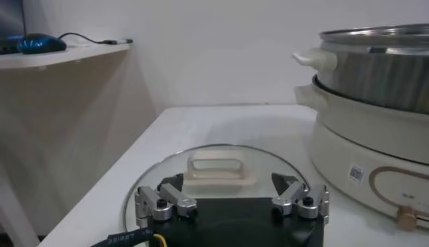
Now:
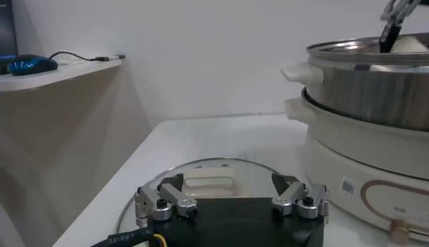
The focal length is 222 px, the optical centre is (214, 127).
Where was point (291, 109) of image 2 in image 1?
[301, 95]
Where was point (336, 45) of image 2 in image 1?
[349, 32]
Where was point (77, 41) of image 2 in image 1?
[85, 24]
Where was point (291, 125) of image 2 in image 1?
[298, 115]
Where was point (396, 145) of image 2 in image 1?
[408, 131]
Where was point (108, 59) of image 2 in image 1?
[116, 43]
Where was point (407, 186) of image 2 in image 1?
[416, 173]
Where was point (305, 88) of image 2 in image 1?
[316, 75]
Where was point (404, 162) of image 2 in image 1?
[415, 148]
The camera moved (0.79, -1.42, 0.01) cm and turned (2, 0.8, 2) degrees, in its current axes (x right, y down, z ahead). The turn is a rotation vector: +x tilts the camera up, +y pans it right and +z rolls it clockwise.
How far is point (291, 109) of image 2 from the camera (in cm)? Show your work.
Match in image 1: (301, 95)
Lens distortion: small
Without the rotation = (301, 95) rotated by (-2, -0.8, -2) degrees = (296, 100)
Parallax in y = 100 - 109 = -9 px, too small to triangulate
Depth by eye ≈ 35.2 cm
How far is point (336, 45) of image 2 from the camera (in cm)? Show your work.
Match in image 1: (349, 32)
Lens distortion: small
Without the rotation = (349, 32) rotated by (-2, -0.8, -2) degrees = (340, 37)
Parallax in y = 37 - 45 = -8 px, too small to triangulate
Depth by eye ≈ 41.1 cm
